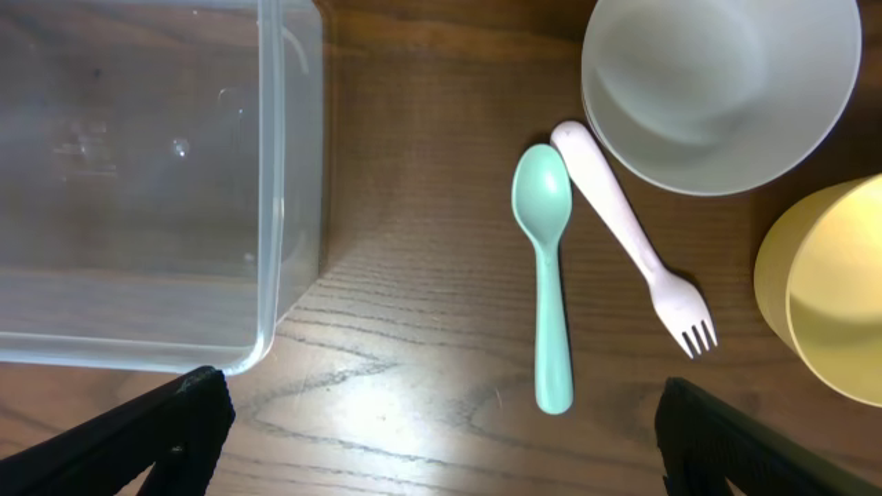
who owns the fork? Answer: Can't tell who owns it from a photo.
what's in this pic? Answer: A tabletop with a clear plastic bin, a spoon, a fork, a white bowl and a yellow cup-like container, with dark gripper fingers at the bottom edge.
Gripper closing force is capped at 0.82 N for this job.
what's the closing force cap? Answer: 0.82 N
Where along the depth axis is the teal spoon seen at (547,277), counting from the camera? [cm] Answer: 26.2 cm
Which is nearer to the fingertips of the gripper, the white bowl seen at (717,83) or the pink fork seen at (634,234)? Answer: The pink fork
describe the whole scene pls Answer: Looking down at a dark brown wood-grain surface with a clear plastic container at the left and two utensils near the middle. A white round bowl and a yellow round container sit at the right, both cut off by the frame. Two black gripper fingers reach in from the bottom corners.
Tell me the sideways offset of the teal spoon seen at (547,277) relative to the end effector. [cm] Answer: Right: 6.4 cm
